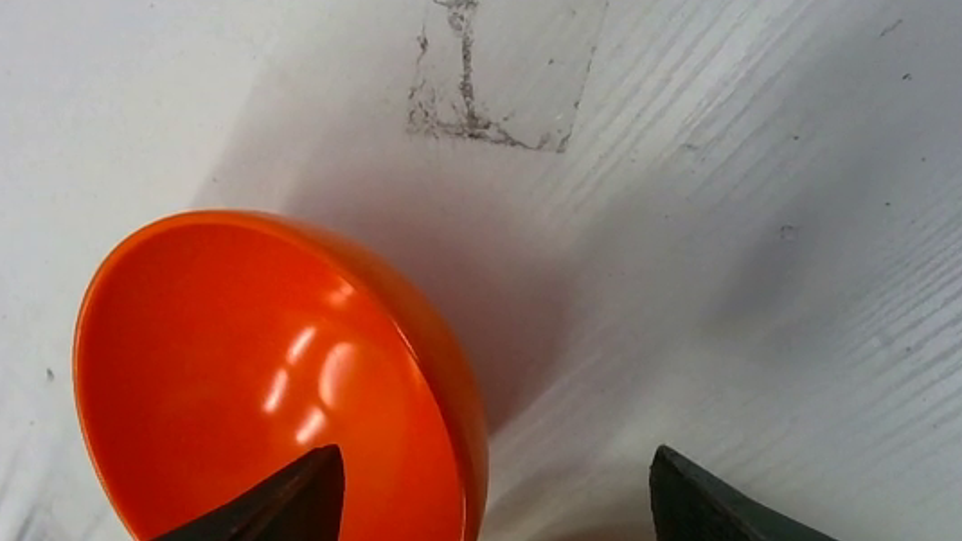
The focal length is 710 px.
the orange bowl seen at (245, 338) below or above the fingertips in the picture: above
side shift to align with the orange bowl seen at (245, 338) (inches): left: 2.5
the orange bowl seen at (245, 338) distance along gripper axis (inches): 1.6
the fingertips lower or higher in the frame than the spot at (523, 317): lower
